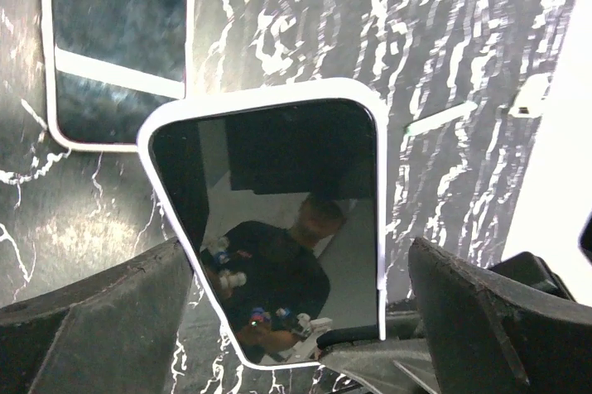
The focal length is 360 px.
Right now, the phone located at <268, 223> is 2.8 centimeters from the gripper tips.
